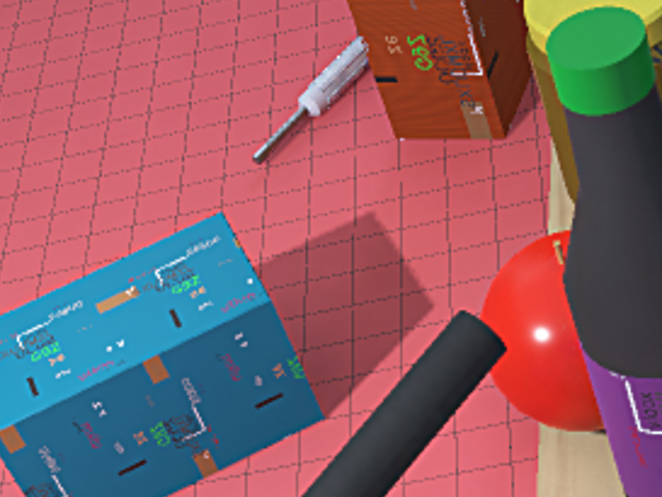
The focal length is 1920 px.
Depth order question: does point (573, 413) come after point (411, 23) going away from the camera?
no
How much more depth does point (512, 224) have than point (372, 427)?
roughly 23.4 centimetres
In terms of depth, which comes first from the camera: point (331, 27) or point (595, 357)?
point (595, 357)
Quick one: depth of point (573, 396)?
roughly 72.3 centimetres
